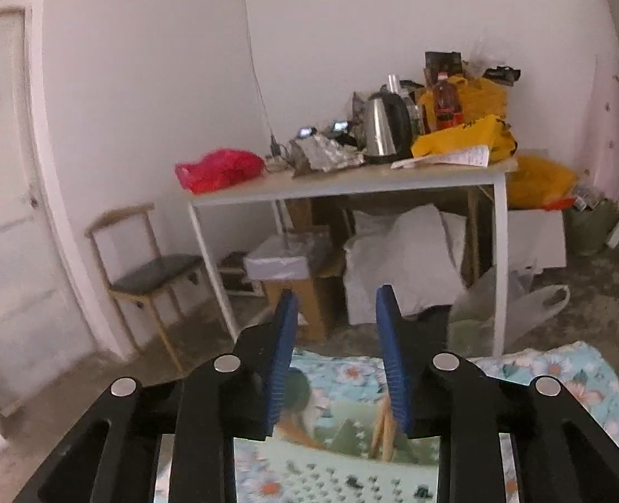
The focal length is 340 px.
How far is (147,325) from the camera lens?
159.5 centimetres

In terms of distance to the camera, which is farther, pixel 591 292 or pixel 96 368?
pixel 96 368

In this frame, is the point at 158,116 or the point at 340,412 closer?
the point at 340,412

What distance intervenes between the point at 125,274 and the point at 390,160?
1.338 m

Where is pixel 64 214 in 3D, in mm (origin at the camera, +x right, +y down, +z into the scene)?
(-1130, -131, 1255)

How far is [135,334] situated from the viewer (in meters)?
1.531

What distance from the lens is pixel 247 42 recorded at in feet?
7.133

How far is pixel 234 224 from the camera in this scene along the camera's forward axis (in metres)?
2.177

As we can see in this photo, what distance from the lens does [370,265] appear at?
136.1cm

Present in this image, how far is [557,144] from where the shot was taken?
1492mm

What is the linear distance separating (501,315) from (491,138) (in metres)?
0.479

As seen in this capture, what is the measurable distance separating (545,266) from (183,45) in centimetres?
235.1

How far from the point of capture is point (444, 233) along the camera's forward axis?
1345mm

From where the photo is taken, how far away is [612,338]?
0.844m

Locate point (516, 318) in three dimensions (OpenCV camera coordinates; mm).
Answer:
(635, 225, 904)

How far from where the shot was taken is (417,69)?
5.605 feet

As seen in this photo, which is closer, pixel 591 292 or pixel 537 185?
pixel 591 292

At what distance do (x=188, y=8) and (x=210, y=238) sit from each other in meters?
1.515

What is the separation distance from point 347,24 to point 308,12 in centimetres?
32.0

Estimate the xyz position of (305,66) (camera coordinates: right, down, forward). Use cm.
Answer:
(-4.6, -125.0, 205.9)

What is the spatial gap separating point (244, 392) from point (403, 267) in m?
1.382

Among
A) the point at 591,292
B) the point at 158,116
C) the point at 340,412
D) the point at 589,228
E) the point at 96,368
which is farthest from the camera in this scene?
the point at 158,116

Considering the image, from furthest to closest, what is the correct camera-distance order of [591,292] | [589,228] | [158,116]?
[158,116] → [589,228] → [591,292]
